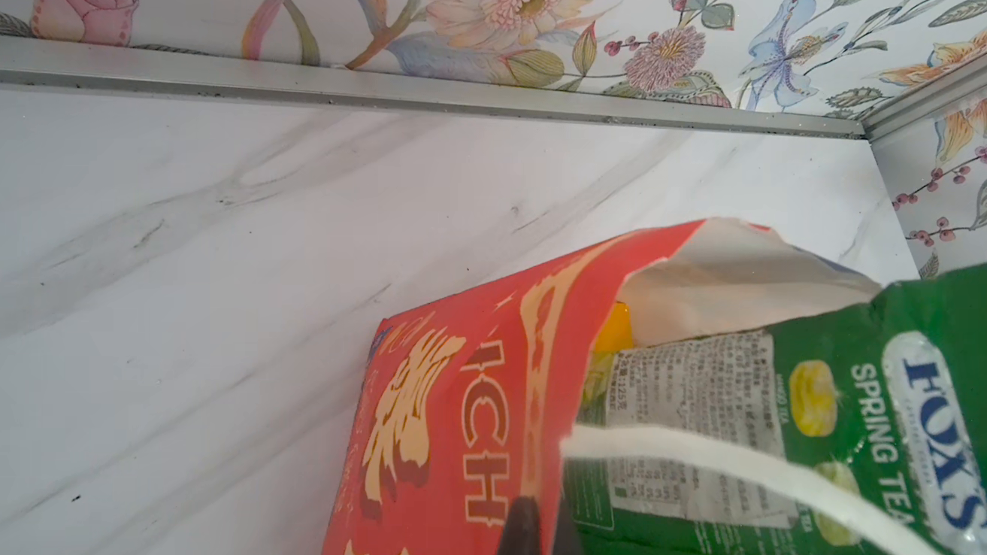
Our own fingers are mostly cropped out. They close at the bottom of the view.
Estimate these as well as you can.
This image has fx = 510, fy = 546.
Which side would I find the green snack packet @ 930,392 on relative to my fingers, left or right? right
